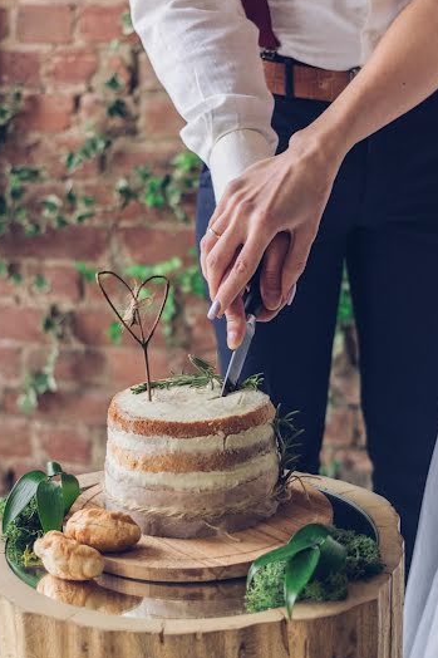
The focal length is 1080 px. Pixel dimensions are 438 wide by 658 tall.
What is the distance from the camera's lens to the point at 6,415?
244 cm

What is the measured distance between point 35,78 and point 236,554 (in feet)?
4.97

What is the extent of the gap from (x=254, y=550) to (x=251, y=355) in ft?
1.40

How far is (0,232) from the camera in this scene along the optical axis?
234cm

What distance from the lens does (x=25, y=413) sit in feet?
7.96

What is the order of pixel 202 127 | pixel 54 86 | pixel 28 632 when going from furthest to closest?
pixel 54 86, pixel 202 127, pixel 28 632

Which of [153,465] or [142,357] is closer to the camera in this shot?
[153,465]

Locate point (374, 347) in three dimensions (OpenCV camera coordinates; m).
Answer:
(0.21, 0.02, 1.46)

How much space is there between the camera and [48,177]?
231cm

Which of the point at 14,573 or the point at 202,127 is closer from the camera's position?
the point at 14,573

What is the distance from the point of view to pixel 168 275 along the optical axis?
2297 mm

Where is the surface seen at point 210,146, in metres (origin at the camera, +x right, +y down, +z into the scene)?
(-0.01, -0.22, 1.33)

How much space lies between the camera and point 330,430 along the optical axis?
2.29 metres

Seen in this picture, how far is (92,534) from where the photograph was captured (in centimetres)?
101

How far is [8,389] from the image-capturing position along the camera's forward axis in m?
2.42

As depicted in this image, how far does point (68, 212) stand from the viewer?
2321 mm

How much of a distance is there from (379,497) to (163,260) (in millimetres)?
1185

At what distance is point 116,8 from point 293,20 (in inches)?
36.7

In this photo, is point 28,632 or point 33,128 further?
point 33,128

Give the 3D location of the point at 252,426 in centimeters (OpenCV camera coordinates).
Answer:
(3, 10, 107)

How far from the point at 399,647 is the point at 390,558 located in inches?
4.0

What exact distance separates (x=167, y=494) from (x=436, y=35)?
22.8 inches

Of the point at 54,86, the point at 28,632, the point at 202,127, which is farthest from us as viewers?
the point at 54,86
